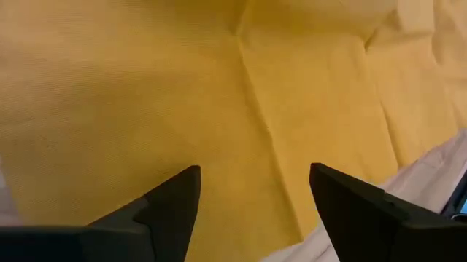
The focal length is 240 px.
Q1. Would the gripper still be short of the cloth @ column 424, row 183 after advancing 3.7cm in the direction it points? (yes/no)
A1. yes

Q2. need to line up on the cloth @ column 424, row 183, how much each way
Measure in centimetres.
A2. You point straight at the cloth @ column 424, row 183 after moving 16.0cm right and 5.9cm down.

